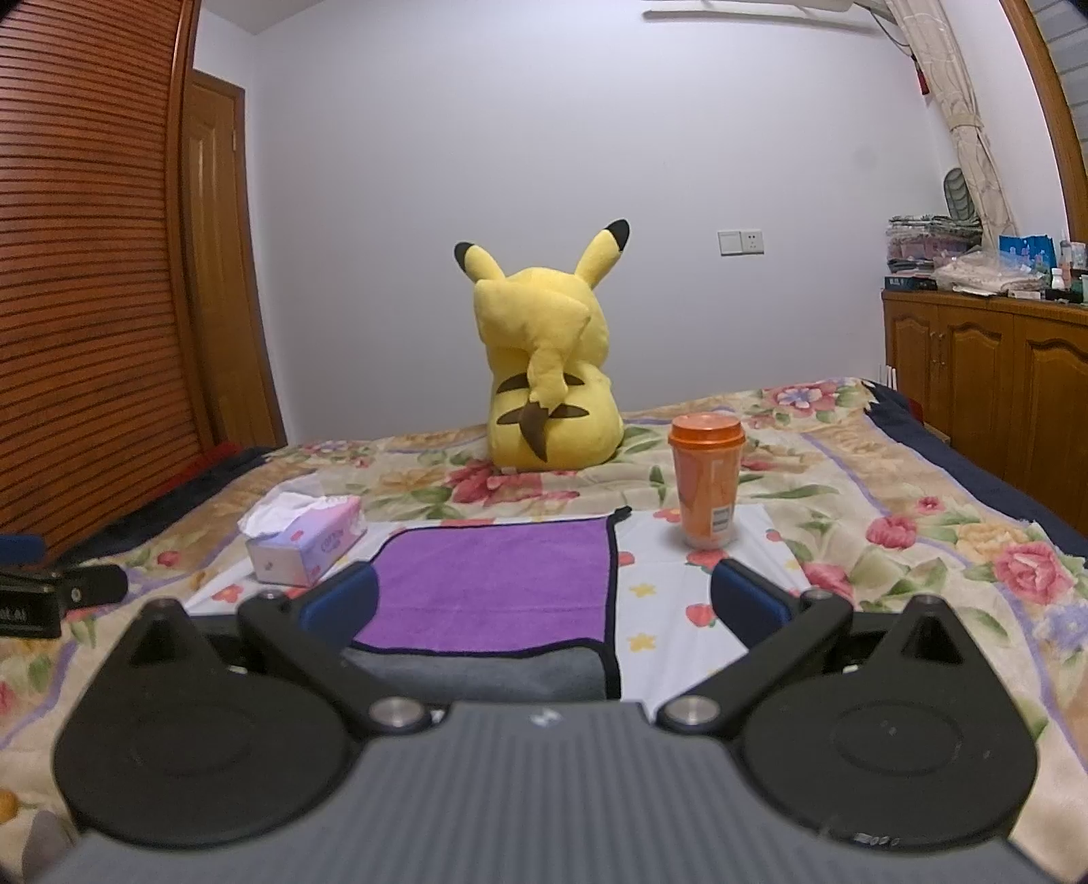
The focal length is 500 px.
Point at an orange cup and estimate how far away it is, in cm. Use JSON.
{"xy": [708, 440], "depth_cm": 48.1}
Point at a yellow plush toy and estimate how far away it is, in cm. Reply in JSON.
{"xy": [542, 326], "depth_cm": 79.0}
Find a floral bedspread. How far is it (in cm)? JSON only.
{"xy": [878, 526], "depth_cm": 51.9}
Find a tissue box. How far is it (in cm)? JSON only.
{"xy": [292, 557], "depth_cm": 51.7}
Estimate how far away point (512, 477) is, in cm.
83.9
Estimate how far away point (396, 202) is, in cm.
174.2
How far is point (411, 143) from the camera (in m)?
1.667
